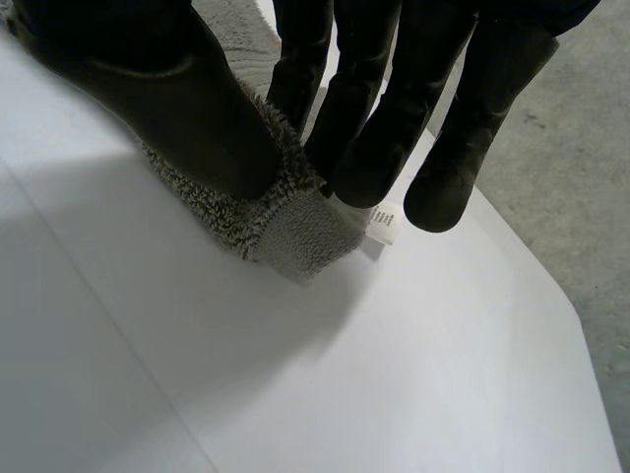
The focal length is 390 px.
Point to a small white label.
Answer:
(383, 223)

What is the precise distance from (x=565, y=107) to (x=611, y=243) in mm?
184

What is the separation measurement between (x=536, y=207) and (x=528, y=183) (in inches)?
1.36

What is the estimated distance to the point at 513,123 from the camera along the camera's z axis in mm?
511

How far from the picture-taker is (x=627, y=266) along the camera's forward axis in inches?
19.39

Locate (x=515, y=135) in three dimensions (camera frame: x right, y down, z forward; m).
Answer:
(0.272, -0.131, 0.514)

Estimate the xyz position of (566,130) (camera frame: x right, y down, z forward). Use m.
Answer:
(0.323, -0.130, 0.486)

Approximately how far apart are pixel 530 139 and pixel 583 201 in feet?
0.343

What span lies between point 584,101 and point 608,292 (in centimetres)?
24.9

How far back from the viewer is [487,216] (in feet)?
1.571

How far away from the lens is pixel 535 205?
0.524 meters

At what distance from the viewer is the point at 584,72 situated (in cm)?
46.3

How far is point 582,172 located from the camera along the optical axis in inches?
19.28

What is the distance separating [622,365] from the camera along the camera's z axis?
0.524 metres

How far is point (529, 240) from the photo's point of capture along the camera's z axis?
539mm
